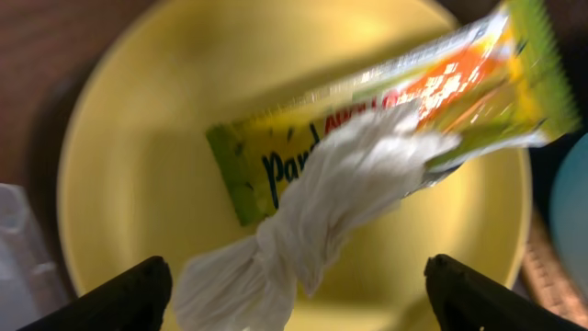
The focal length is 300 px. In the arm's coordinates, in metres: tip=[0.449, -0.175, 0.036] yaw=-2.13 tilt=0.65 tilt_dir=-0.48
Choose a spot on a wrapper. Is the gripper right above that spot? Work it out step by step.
Wrapper: pixel (482, 76)
Going straight down, the gripper lands at: (295, 266)
Gap right in the picture ~ 0.069 m
Gap up in the picture ~ 0.068 m
Picture right, in the arm's axes = (cos(yaw), sin(yaw)) = (cos(-2.13), sin(-2.13)) = (-0.531, -0.848)
Picture up, in the arm's axes = (-sin(yaw), cos(yaw)) = (0.848, -0.531)
Move = gap right * picture right + gap up * picture up = 0.069 * (-0.531, -0.848) + 0.068 * (0.848, -0.531) = (0.021, -0.095) m
New position = tip + move = (0.449, -0.175) + (0.021, -0.095) = (0.470, -0.270) m
Distance to move = sqrt(0.021**2 + (-0.095)**2) = 0.097 m
Lined up (within 0.02 m)? 0.097 >= 0.02, so no
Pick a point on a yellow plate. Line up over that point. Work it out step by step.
Yellow plate: pixel (213, 59)
Going straight down, the gripper lands at: (295, 266)
Gap right in the picture ~ -0.042 m
Gap up in the picture ~ 0.093 m
Picture right, in the arm's axes = (cos(yaw), sin(yaw)) = (cos(-2.13), sin(-2.13)) = (-0.531, -0.848)
Picture up, in the arm's axes = (-sin(yaw), cos(yaw)) = (0.848, -0.531)
Move = gap right * picture right + gap up * picture up = -0.042 * (-0.531, -0.848) + 0.093 * (0.848, -0.531) = (0.101, -0.014) m
New position = tip + move = (0.449, -0.175) + (0.101, -0.014) = (0.550, -0.189) m
Distance to move = sqrt(0.101**2 + (-0.014)**2) = 0.102 m
Lined up before moving (within 0.02 m)? 0.102 >= 0.02, so no
